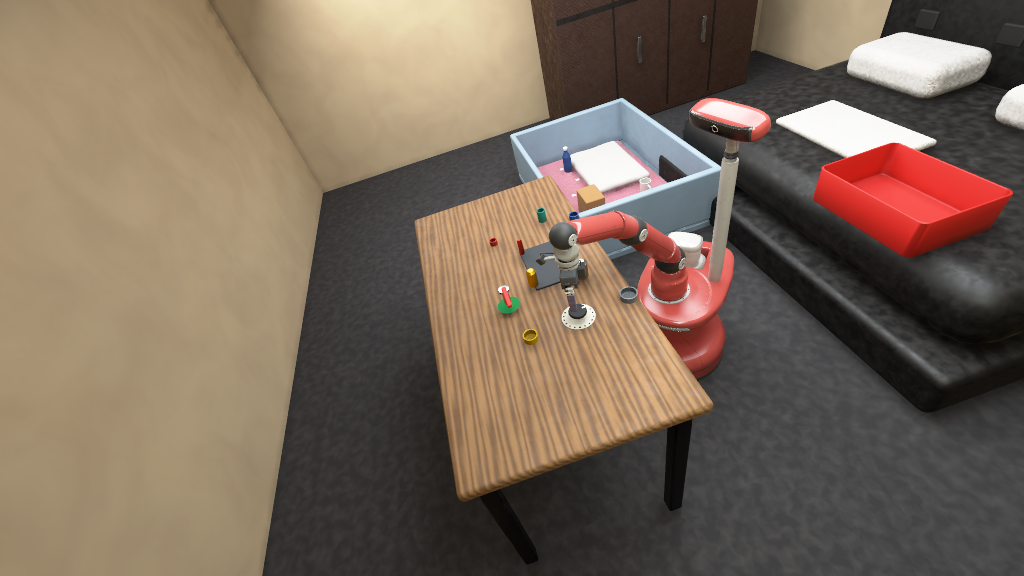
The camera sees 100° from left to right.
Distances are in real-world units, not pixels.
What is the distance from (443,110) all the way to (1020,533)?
4.351 meters

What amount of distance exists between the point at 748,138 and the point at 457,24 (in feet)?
10.738

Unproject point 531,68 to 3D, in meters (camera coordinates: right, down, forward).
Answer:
(0.184, -2.073, 4.099)

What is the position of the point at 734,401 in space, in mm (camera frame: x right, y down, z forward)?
(978, 499, 1907)

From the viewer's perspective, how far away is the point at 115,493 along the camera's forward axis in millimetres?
1340

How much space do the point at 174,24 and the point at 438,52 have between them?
6.220 ft

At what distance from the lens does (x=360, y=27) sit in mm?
3564

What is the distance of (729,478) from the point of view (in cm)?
169.3

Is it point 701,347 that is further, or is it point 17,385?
point 701,347

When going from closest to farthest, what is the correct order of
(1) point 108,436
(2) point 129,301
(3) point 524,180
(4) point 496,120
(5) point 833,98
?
(1) point 108,436, (2) point 129,301, (5) point 833,98, (3) point 524,180, (4) point 496,120

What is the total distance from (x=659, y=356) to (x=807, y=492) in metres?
0.941

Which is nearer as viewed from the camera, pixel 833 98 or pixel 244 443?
pixel 244 443

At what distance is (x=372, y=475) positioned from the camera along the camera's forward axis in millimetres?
2033

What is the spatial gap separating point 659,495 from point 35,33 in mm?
2953

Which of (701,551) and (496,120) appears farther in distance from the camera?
(496,120)

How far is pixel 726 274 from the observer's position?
1831mm

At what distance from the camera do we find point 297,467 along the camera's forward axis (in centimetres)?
215.3

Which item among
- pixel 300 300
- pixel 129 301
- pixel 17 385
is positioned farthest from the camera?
pixel 300 300

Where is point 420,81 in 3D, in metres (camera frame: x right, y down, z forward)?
(-0.829, -1.871, 3.931)

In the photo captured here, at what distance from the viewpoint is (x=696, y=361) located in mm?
1913

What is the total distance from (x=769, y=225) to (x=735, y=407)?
3.424 ft

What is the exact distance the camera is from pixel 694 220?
8.792ft

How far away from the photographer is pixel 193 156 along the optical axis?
2.360 m
